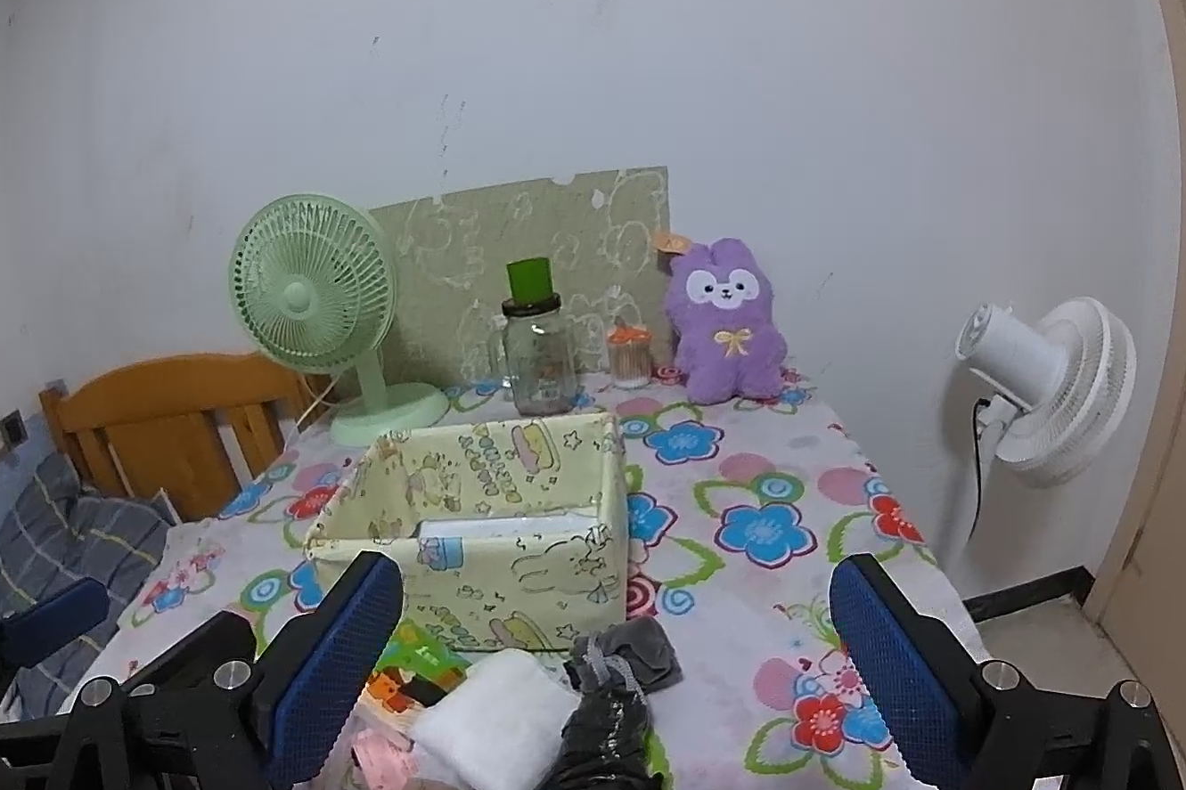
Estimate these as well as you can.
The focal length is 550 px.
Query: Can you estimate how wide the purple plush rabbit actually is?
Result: 4.7 inches
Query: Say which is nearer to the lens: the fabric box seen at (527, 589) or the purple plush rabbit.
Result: the fabric box
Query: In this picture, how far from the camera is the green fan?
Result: 20.2 inches
